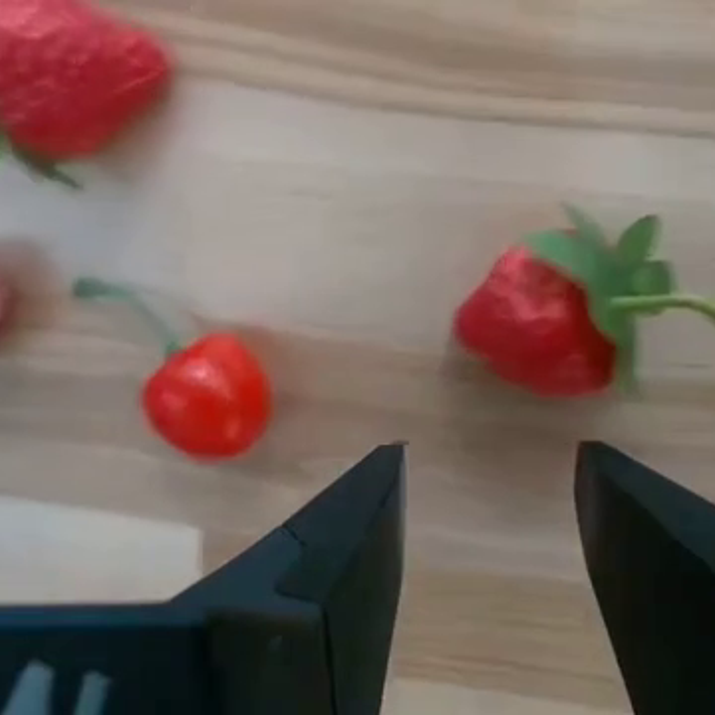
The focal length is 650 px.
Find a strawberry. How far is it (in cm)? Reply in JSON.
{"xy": [555, 316], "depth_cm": 11.5}
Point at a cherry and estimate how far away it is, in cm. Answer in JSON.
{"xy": [205, 394], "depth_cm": 13.0}
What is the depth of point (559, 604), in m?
0.151
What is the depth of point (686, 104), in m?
0.126
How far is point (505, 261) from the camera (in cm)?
11.9
